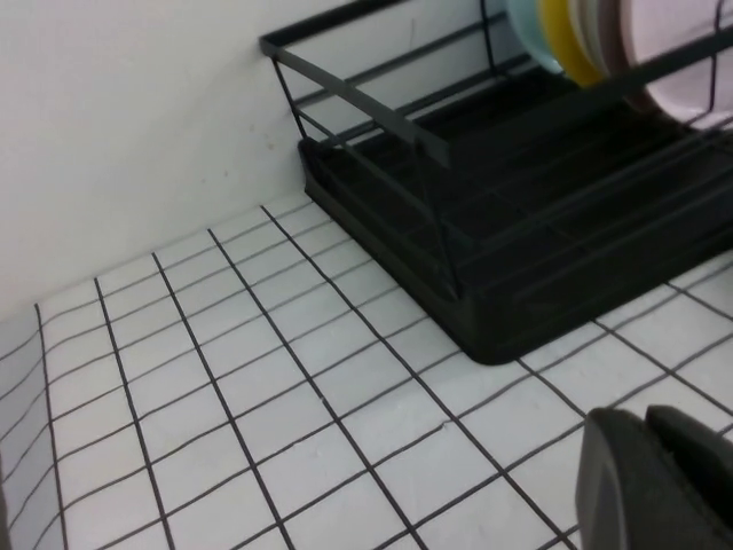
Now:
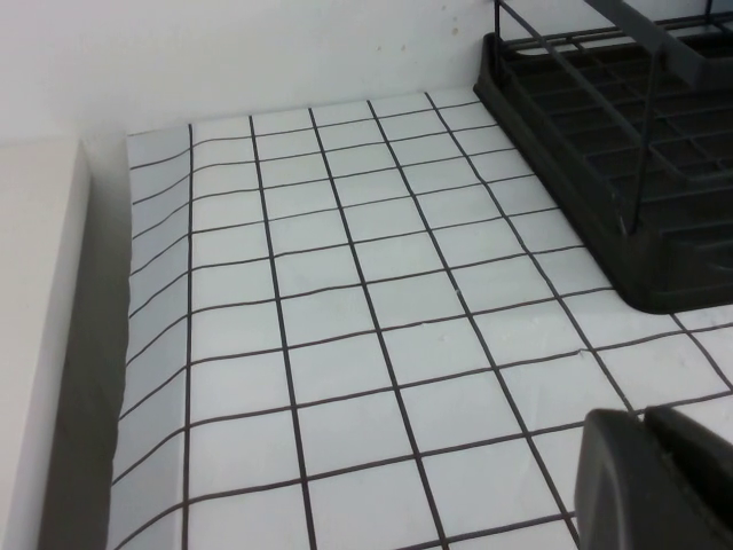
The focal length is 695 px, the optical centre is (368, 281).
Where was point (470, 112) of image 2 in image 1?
[305, 214]
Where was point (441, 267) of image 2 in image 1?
[303, 378]
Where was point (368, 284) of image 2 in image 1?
[236, 419]
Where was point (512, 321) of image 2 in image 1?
[378, 413]
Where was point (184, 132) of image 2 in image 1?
[32, 314]
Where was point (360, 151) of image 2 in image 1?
[208, 282]
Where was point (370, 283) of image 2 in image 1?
[238, 417]
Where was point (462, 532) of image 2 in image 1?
out of view
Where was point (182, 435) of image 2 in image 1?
out of view
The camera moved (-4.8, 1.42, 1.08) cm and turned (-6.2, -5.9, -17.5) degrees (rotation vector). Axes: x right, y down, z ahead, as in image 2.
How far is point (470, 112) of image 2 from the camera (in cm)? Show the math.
In image 1: (305, 214)
Lens distortion: small
With the camera's turn undone = (305, 214) rotated by (6.2, 5.9, 17.5) degrees = (410, 133)
Shift in x = 410 - 470 = -60 px
Pixels from centre = 410 - 368 = 42 px
Depth = (focal length * move right - pixels from centre * move ahead) / shift = (695 * (-4.8) - 42 * 1.08) / (-60) = (-3336 - 45.36) / (-60) = -3381.36 / (-60) = 56.4 cm
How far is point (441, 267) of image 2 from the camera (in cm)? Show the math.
In image 1: (303, 378)
Lens distortion: small
With the camera's turn undone = (303, 378) rotated by (6.2, 5.9, 17.5) degrees = (360, 290)
Shift in x = 360 - 441 = -81 px
Pixels from centre = 360 - 368 = -8 px
Depth = (focal length * move right - pixels from centre * move ahead) / shift = (695 * (-4.8) - (-8) * 1.08) / (-81) = (-3336 - (-8.64)) / (-81) = -3327.36 / (-81) = 41.1 cm
